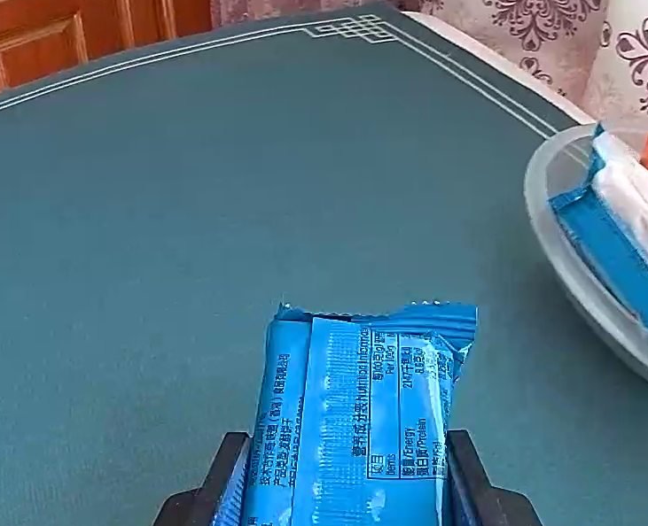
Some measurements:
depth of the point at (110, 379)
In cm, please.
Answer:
20.7 cm
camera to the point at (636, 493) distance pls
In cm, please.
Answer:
16.6 cm
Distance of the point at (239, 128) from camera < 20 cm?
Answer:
Nope
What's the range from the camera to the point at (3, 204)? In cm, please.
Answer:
29.6 cm
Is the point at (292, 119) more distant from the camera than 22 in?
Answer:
Nope
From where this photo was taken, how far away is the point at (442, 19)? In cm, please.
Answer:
52.2 cm
